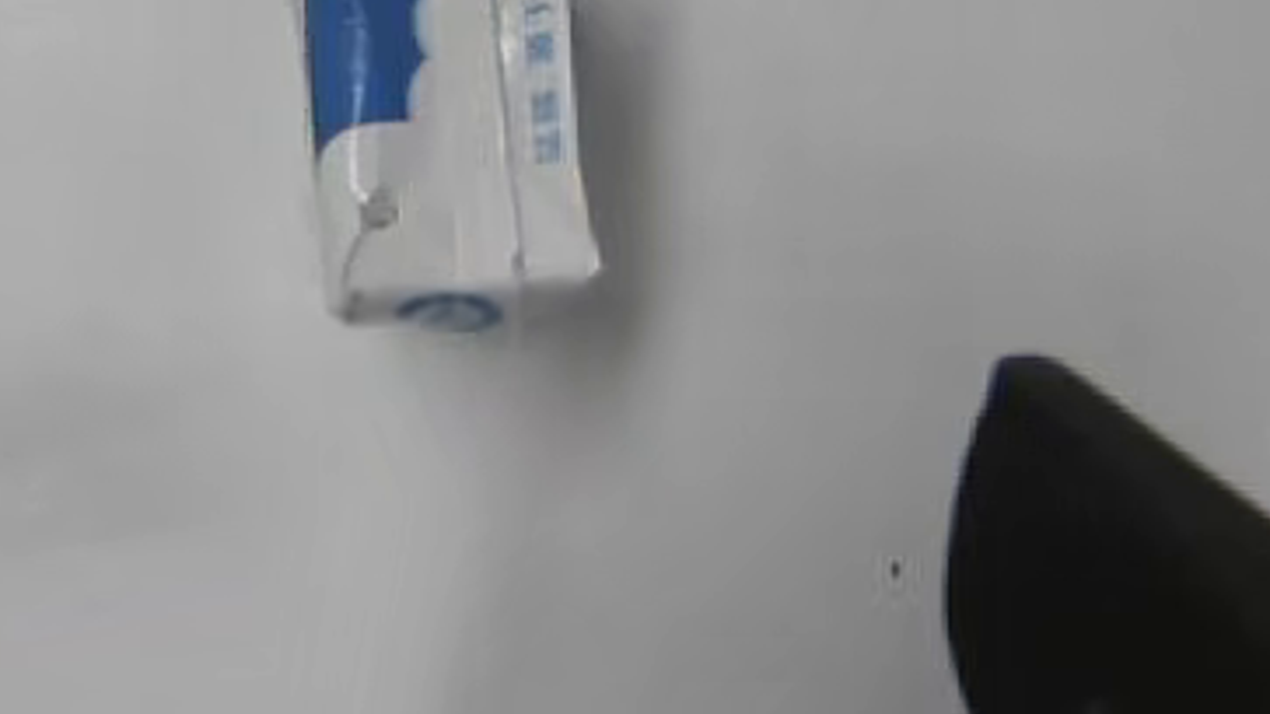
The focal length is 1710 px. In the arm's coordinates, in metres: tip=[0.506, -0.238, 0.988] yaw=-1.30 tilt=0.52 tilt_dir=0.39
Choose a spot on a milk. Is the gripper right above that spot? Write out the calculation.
Milk: pixel (435, 68)
Where the gripper would land: (517, 388)
Gap right in the image ≈ -0.009 m
Gap up in the image ≈ 0.044 m
Image right, in the arm's axes = (cos(yaw), sin(yaw)) = (cos(-1.30), sin(-1.30)) = (0.267, -0.964)
Image up, in the arm's axes = (-sin(yaw), cos(yaw)) = (0.964, 0.267)
Move = gap right · image right + gap up · image up = -0.009 · (0.267, -0.964) + 0.044 · (0.964, 0.267) = (0.040, 0.020) m
Goal = tip + move = (0.506, -0.238) + (0.040, 0.020) = (0.546, -0.218) m
Length of the move = √(0.040² + 0.020²) = 0.045 m
Lined up (within 0.02 m)? 0.045 ≥ 0.02, so no
